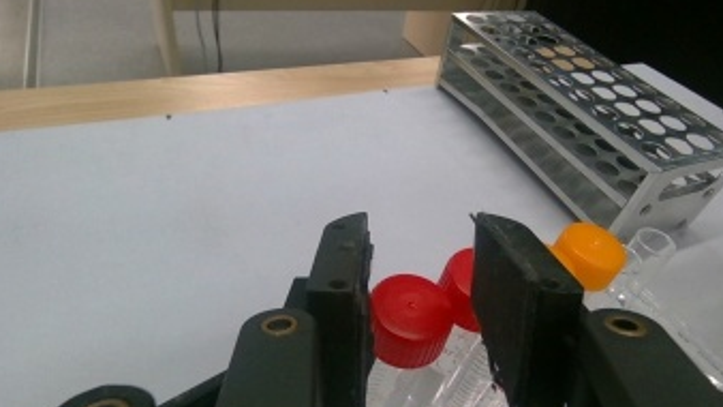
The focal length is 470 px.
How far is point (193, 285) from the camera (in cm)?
25.8
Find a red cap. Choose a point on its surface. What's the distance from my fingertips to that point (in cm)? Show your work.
Where the fingertips would meet: at (415, 254), depth ≈ 11.2 cm
Red cap: at (409, 305), depth ≈ 9.5 cm
Ahead = object depth − fingertip depth = 9.5 − 11.2 = -1.7 cm
Right of the fingertips ≈ -0.3 cm
Down from the fingertips ≈ 1.0 cm
Straight-line distance = √(ahead² + right² + down²) = √((-1.7)² + (-0.3)² + 1.0²) = 2.0 cm
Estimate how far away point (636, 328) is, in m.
0.070
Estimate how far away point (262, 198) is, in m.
0.317
